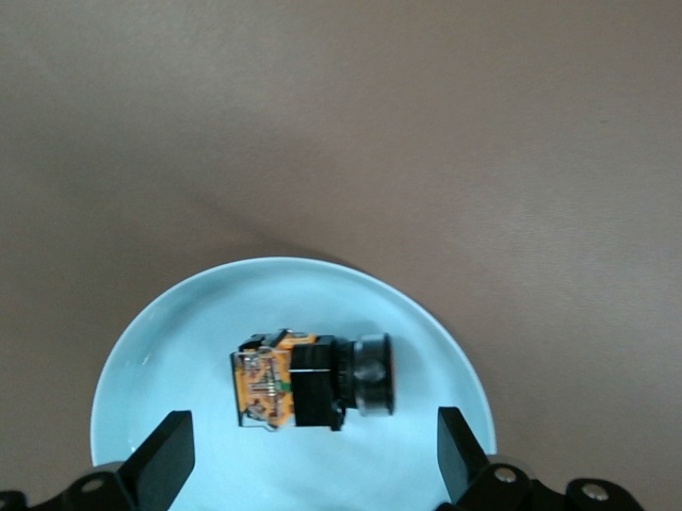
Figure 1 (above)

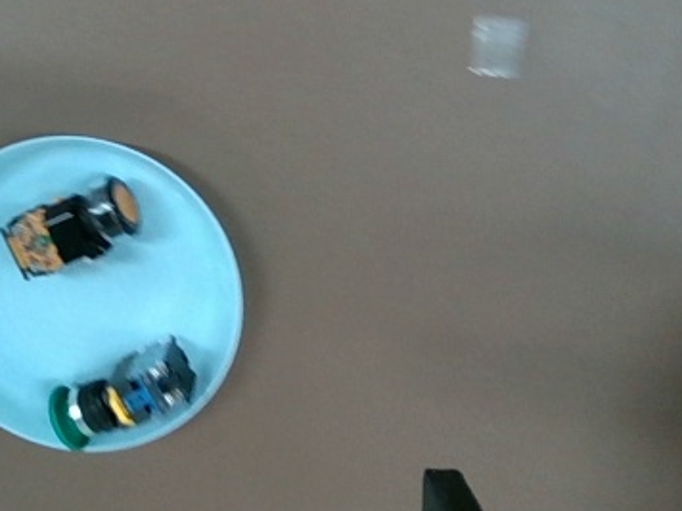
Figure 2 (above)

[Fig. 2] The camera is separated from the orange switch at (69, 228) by 37.8 cm.
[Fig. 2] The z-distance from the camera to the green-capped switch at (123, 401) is 40.0 cm.
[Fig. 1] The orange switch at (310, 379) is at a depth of 16.7 cm.
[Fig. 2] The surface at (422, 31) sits 39.1 cm from the camera.
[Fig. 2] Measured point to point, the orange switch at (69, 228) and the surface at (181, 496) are 18.6 cm apart.
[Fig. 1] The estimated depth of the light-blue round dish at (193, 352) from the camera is 19.9 cm.
